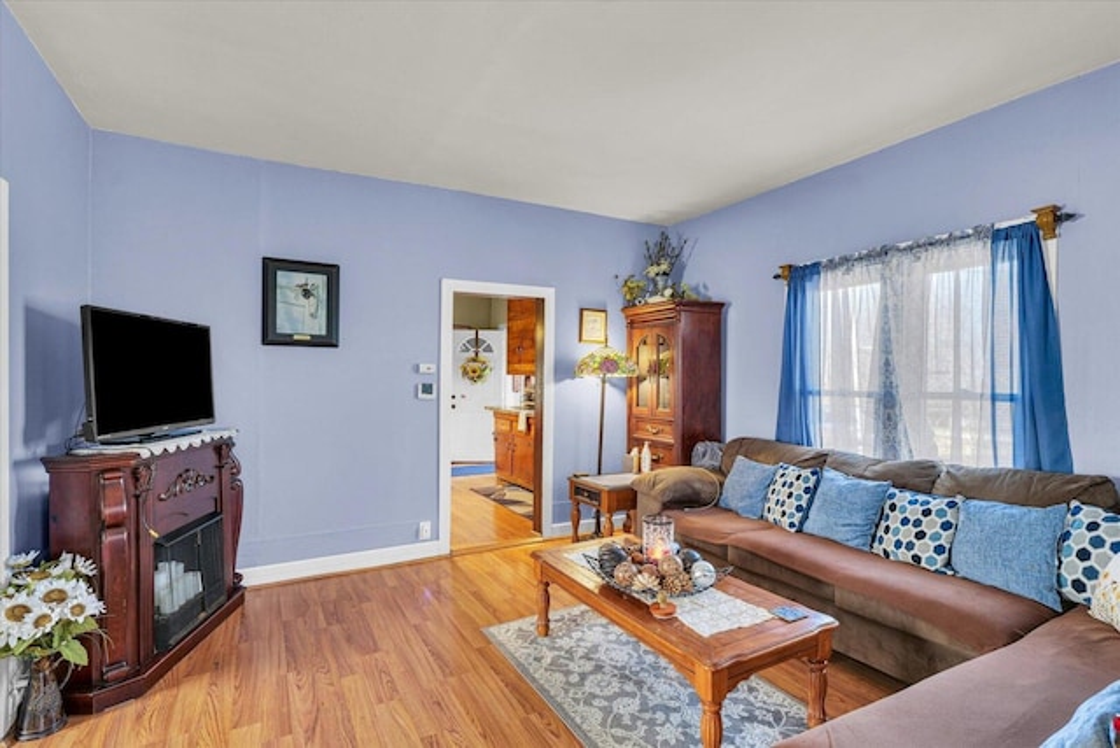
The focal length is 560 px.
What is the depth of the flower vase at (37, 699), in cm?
208.2
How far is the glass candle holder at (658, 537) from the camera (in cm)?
244.3
